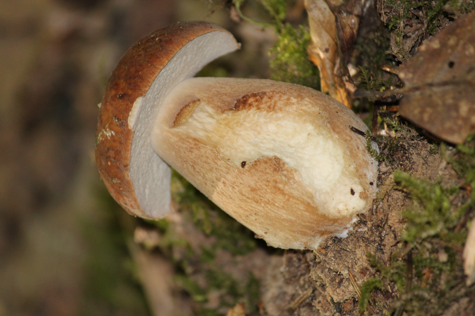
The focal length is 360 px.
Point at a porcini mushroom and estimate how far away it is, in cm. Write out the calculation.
Pixel: (231, 141)
Edge pixels: (105, 92), (371, 198)
Apparent span = √((371 - 105)² + (198 - 92)²) = 286 px
True span ≈ 8.9 cm
Distance = focal length × true span / apparent span = 360 × 8.9 / 286 = 11.2 cm
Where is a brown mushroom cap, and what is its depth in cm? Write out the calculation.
Pixel: (140, 105)
Edge pixels: (115, 199), (181, 23)
Apparent span = √((181 - 115)² + (199 - 23)²) = 188 px
True span ≈ 6.0 cm
Distance = focal length × true span / apparent span = 360 × 6.0 / 188 = 11.5 cm
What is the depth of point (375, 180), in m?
0.111
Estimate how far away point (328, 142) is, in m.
0.106
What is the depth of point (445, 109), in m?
0.091
